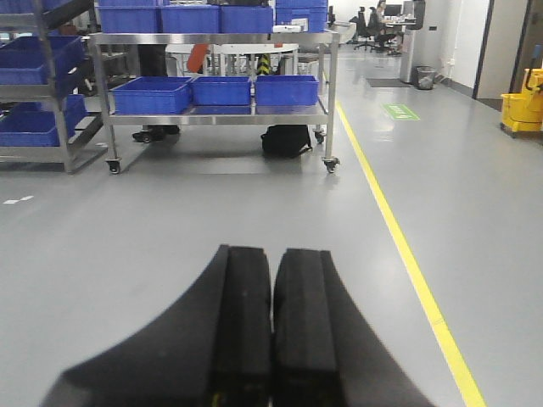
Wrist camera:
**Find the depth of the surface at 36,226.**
Estimated at 204.1 cm.

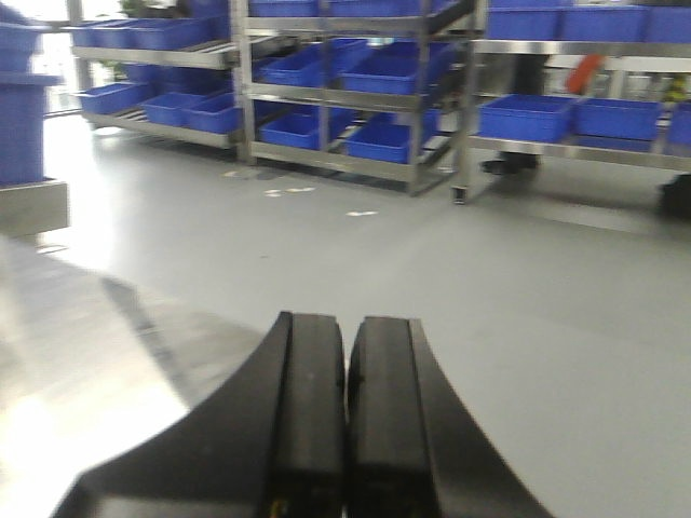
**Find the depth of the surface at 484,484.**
Estimated at 7.1 cm.

